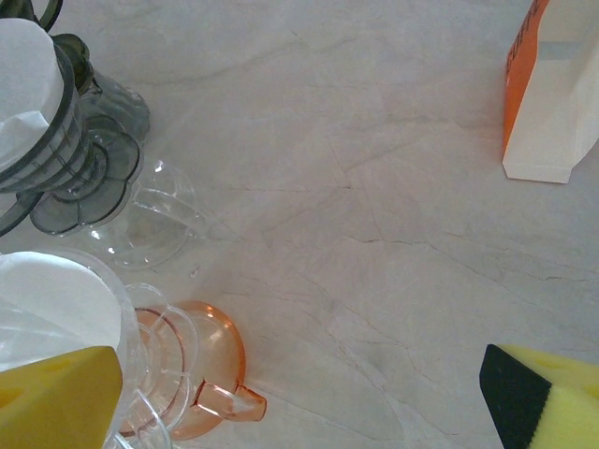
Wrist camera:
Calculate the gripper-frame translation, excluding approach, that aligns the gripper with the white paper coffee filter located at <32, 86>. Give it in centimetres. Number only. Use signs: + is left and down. [13.5, -5.4]
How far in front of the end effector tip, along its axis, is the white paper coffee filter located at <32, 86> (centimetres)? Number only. 12.8
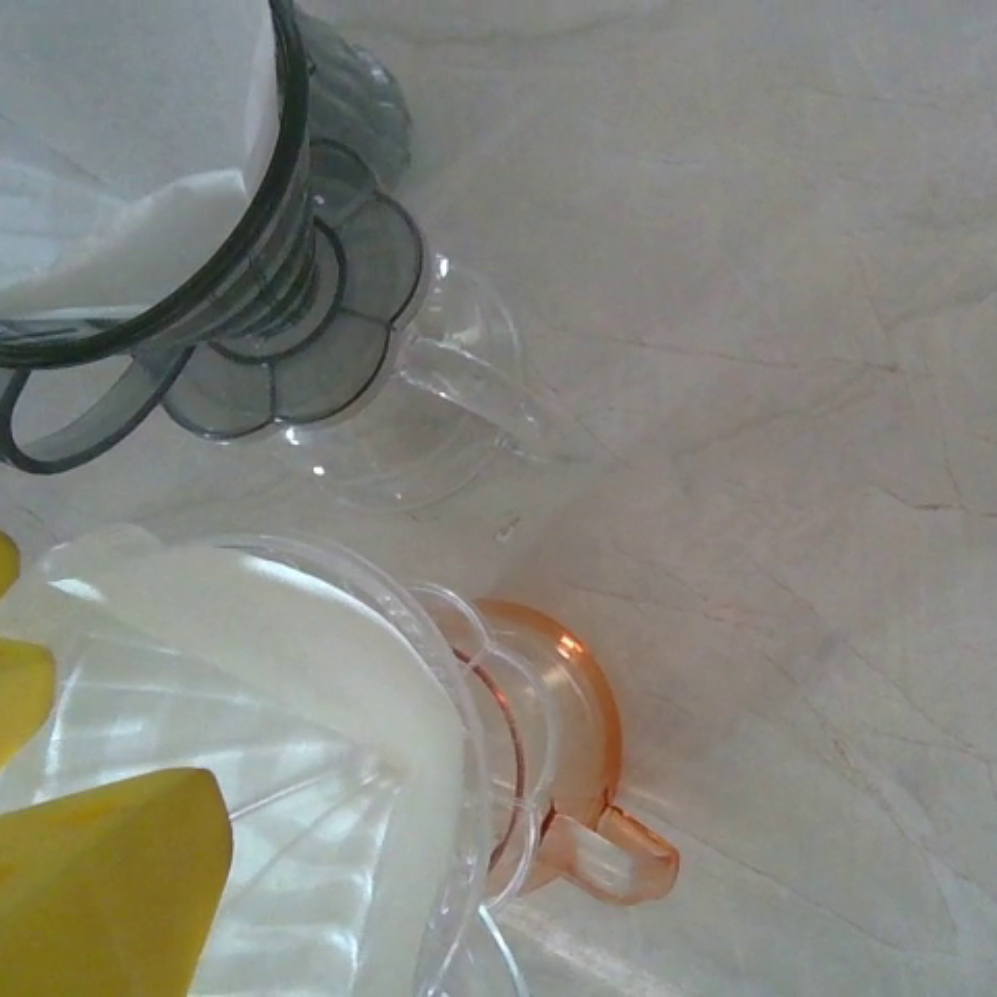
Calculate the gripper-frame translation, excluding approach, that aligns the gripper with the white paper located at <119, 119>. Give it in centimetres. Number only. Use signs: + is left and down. [9.9, -7.0]
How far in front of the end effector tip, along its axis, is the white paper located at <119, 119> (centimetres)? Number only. 10.6
